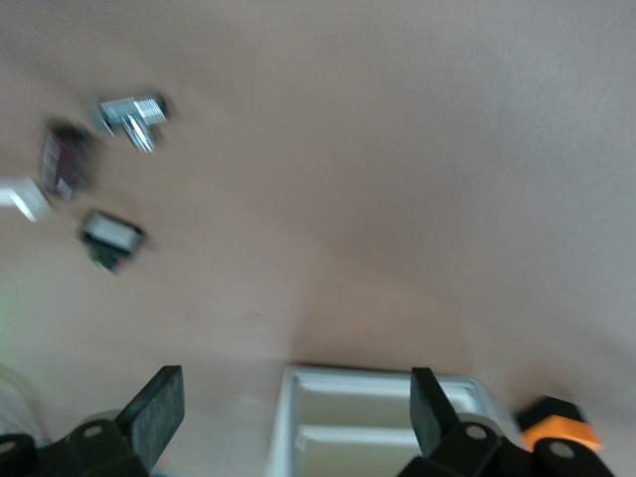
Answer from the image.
Please compare pixel <131, 199> and the dark block at <65, 160> and say which is nearer to the camera.
(A) pixel <131, 199>
(B) the dark block at <65, 160>
(B)
Is pixel <329, 33> at a shallower depth than pixel <596, 271>?
(A) No
(B) Yes
(B)
Which is farther from the spot the photo was taken from, pixel <257, 78> or pixel <420, 435>?
(A) pixel <257, 78>
(B) pixel <420, 435>
(A)
Say the depth of the metal fitting at <132, 113>.
(A) 301 millimeters
(B) 439 millimeters
(C) 641 millimeters
(D) 206 millimeters
(A)
Work out how far pixel <257, 312> is from the camera's viewpoint.
(A) 223 millimeters
(B) 468 millimeters
(C) 323 millimeters
(B)
Not the pixel distance, the real one: how far is the metal fitting at <132, 113> from the dark block at <65, 160>?
(A) 161 millimeters
(B) 75 millimeters
(C) 349 millimeters
(B)
Pixel <484, 189> is how far from the camera?
(A) 366 millimeters
(B) 232 millimeters
(A)
In three-dimensional space, how far apart are pixel <257, 78> and pixel <257, 312>?
(A) 130 millimeters
(B) 576 millimeters
(C) 62 millimeters
(D) 273 millimeters
(D)
